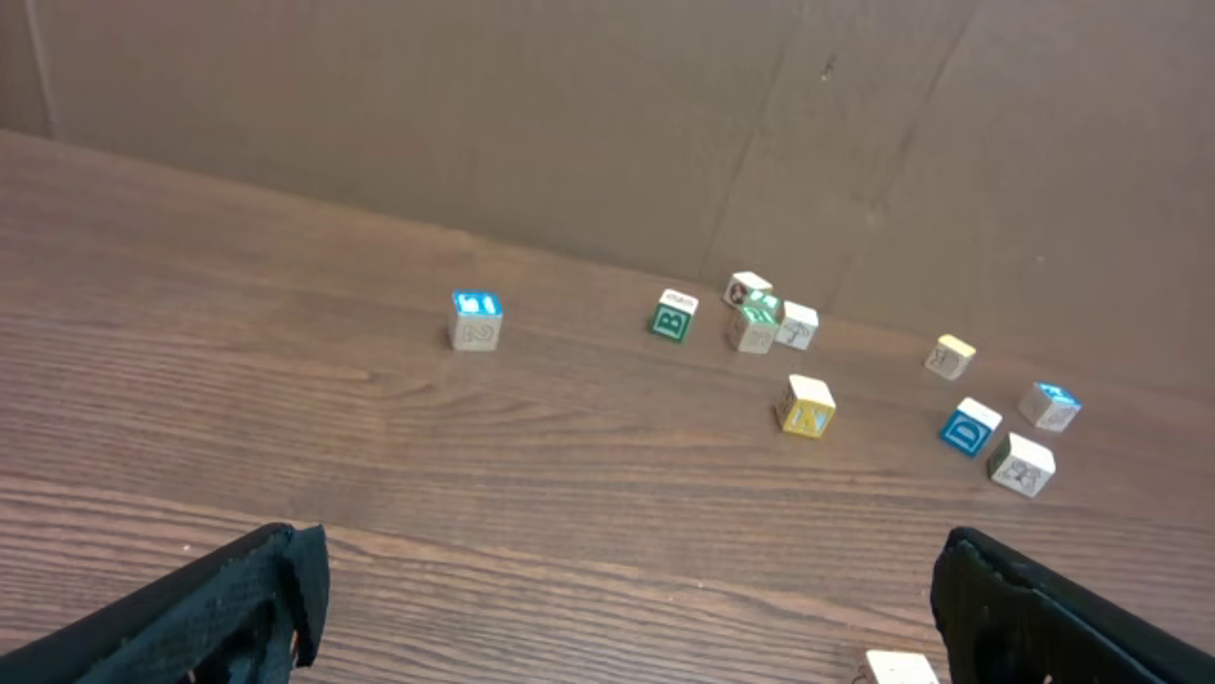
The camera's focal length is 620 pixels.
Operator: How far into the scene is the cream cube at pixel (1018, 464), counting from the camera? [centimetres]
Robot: It's about 44.6cm away.
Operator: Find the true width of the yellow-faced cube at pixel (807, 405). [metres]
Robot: Close to 0.035m.
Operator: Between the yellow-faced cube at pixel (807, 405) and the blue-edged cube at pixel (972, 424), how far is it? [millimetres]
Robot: approx 149mm
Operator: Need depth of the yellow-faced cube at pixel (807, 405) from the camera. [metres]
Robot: About 0.436m.
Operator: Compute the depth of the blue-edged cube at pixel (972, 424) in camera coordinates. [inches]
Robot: Roughly 18.7in from the viewpoint.
